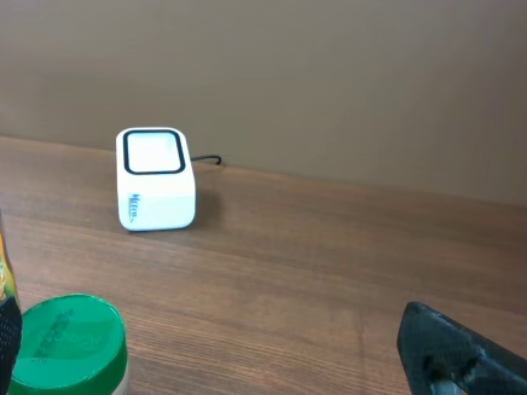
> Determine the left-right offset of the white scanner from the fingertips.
6.3cm left
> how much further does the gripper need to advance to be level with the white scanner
33.3cm
